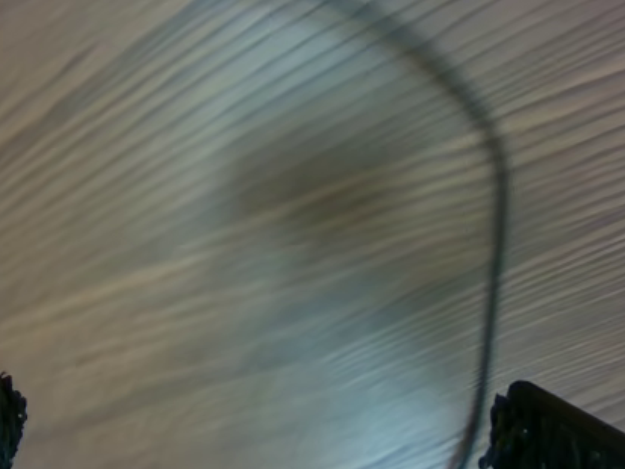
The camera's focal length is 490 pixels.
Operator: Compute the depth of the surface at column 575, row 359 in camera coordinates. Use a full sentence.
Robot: The distance between the lens and the surface at column 575, row 359 is 287 millimeters.
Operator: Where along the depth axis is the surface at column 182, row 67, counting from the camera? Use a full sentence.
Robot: From where the picture was taken, the surface at column 182, row 67 is about 252 millimeters away.
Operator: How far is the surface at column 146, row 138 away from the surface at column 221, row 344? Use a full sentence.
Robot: The actual distance between the surface at column 146, row 138 and the surface at column 221, row 344 is close to 126 millimeters.
